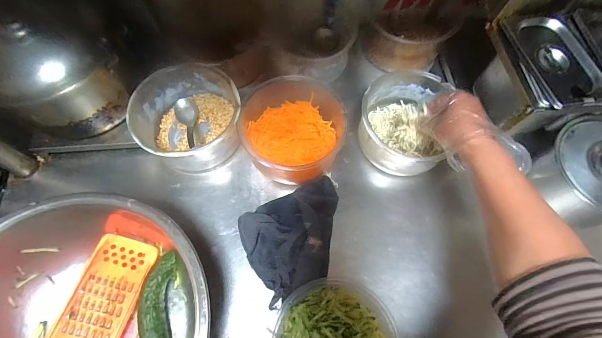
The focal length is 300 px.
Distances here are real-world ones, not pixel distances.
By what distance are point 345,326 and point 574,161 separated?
0.438 metres

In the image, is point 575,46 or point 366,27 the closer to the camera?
point 575,46

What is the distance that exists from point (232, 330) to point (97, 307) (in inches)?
7.56

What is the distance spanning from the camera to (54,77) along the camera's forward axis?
0.435 m

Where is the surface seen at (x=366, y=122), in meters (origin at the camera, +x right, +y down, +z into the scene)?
(0.106, -0.075, 0.488)

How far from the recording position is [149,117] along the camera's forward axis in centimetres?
52.4

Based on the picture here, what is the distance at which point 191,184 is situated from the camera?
1.747ft

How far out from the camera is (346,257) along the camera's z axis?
0.490m

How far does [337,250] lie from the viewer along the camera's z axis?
1.628 feet

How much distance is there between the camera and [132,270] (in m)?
0.455

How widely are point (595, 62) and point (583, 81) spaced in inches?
2.10

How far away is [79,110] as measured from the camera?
47.5 centimetres

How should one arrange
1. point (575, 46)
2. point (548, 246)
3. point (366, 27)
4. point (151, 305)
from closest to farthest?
point (548, 246), point (151, 305), point (575, 46), point (366, 27)

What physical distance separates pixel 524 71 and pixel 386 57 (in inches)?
10.07

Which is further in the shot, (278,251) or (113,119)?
(113,119)

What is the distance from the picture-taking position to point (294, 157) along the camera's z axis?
531 millimetres

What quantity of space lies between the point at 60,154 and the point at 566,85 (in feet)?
2.771

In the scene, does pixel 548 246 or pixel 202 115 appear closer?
pixel 548 246

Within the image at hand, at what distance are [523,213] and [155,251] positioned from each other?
0.499m

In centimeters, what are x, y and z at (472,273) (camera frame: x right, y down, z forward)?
(28.1, 17.1, 49.1)

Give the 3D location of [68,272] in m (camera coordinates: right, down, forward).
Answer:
(-0.367, 0.163, 0.474)

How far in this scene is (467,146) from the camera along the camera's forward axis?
380mm

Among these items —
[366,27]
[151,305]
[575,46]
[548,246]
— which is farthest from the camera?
[366,27]
